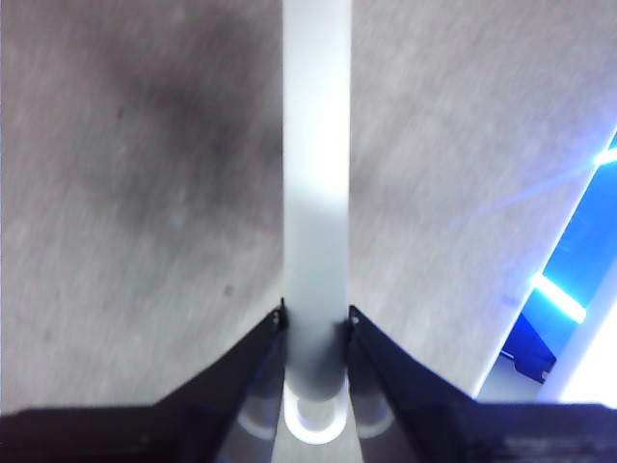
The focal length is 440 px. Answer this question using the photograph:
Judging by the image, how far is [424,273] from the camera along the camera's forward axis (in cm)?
24.2

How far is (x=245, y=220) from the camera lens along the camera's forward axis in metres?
0.253

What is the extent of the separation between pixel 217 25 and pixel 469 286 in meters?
0.202

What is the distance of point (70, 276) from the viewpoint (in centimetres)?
27.4

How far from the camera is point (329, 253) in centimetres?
11.3

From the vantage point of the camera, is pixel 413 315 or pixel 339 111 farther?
pixel 413 315

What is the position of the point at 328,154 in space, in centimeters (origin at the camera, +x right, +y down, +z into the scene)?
(0.3, -1.9, 10.9)

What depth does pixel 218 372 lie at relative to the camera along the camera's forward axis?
90 millimetres

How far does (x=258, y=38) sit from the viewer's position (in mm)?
244

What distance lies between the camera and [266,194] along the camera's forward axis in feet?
0.820

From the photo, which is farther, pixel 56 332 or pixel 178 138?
pixel 56 332

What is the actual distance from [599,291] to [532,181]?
7.7cm

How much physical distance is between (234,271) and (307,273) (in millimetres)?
151

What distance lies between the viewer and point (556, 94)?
0.224 m

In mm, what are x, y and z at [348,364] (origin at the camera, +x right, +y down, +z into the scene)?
(9, 35, 117)

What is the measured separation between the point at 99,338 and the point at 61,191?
9.4 centimetres

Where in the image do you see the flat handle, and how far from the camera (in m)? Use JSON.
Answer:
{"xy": [316, 193], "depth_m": 0.111}
